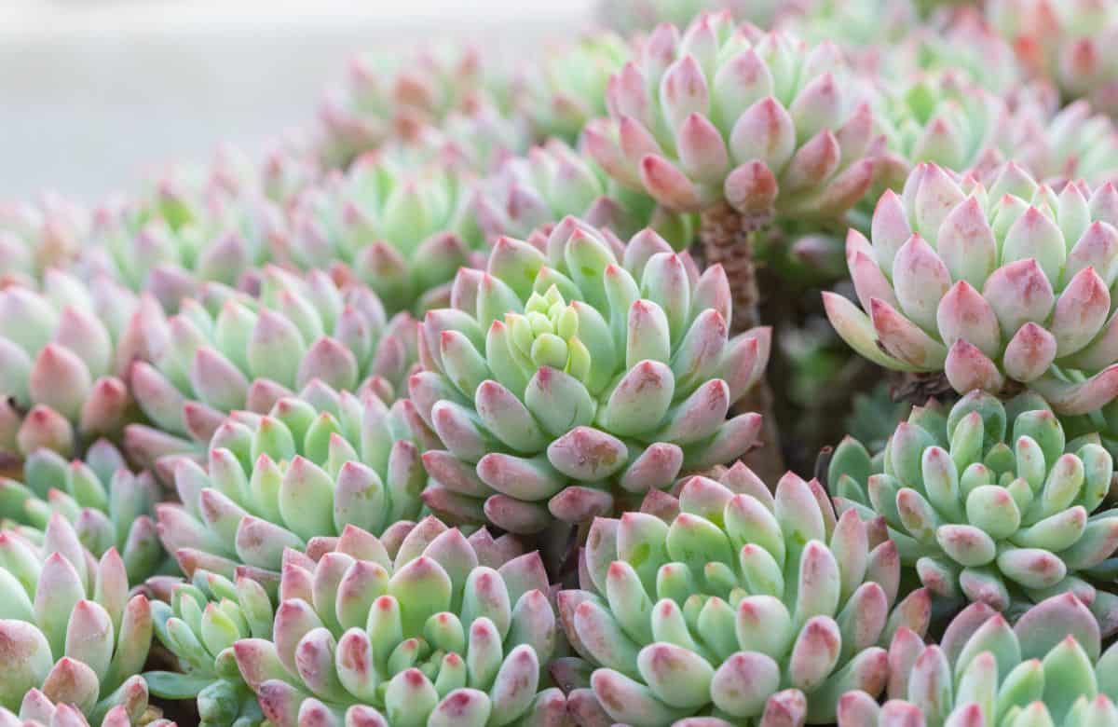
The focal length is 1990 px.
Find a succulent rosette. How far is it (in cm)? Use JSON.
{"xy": [732, 608], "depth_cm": 37.3}
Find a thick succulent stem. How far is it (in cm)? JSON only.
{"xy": [745, 315], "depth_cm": 47.2}
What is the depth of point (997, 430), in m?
0.397
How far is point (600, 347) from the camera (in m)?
0.407
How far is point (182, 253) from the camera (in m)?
0.549
